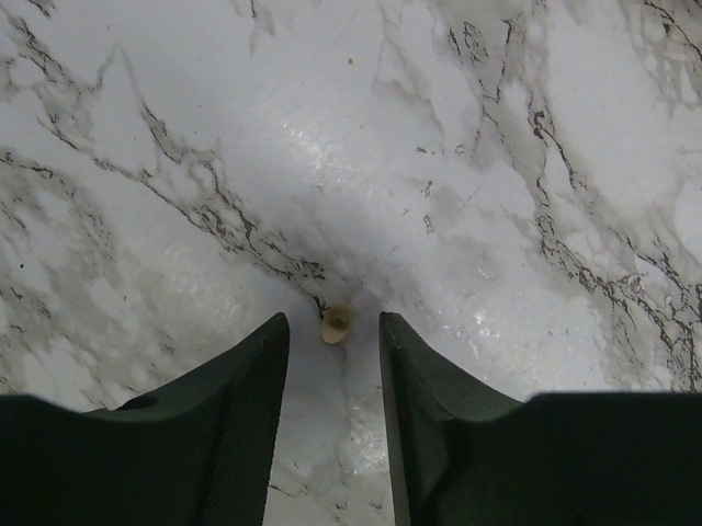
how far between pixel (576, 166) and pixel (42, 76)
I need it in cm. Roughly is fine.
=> Approximately 18 cm.
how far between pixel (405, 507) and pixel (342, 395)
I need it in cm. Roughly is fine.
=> Approximately 7 cm.
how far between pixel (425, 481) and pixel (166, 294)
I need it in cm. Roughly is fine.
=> Approximately 12 cm.
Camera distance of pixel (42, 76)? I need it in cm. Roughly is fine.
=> Somewhere near 14 cm.
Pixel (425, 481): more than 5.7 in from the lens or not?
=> no
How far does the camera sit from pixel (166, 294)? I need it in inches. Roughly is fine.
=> It's roughly 6 in from the lens.
